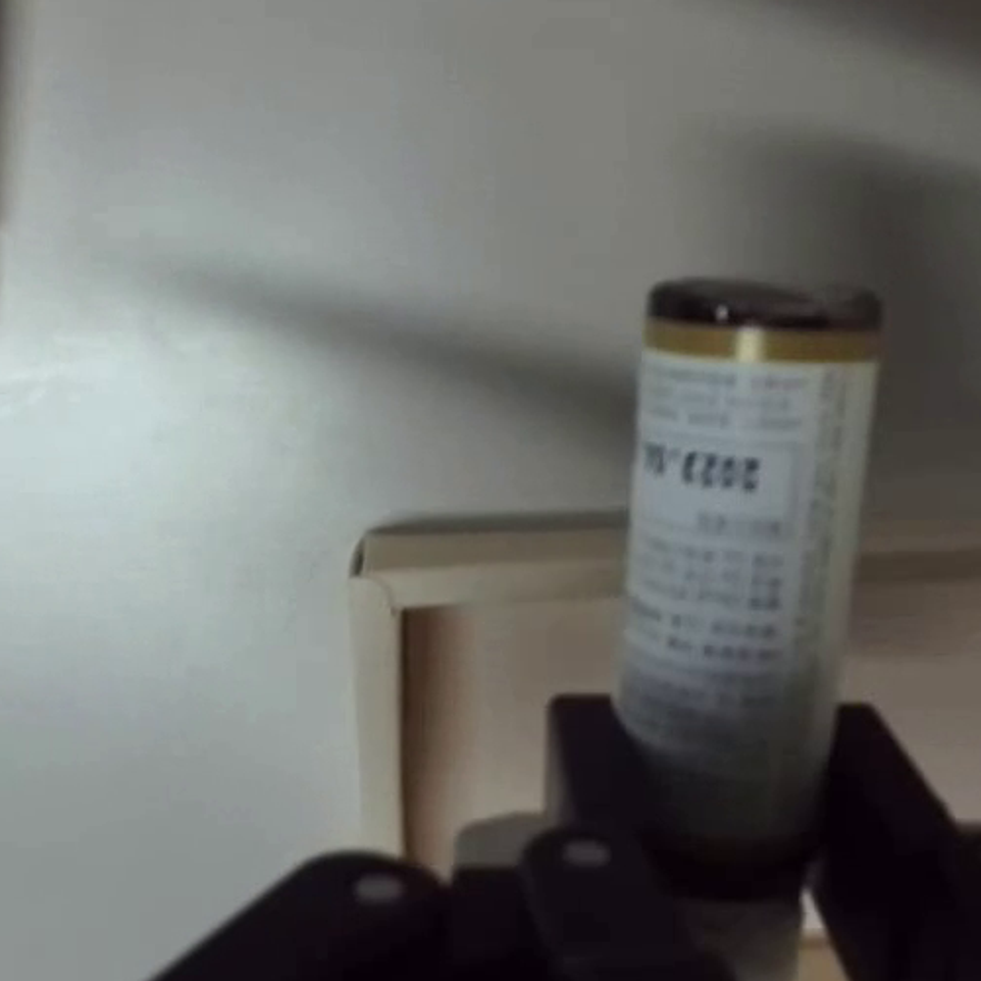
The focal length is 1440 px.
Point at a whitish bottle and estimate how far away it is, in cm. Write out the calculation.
Position in the image: (750, 513)
Edges: (624, 625), (845, 647)
Apparent size = sqrt((845 - 624)^2 + (647 - 625)^2) = 222 px
Actual size: about 2.3 cm
Depth = focal length * actual size / apparent size = 1440 * 2.3 / 222 = 14.9 cm
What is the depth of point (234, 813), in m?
0.268
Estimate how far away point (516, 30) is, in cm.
22.6
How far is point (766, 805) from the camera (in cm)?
15.3
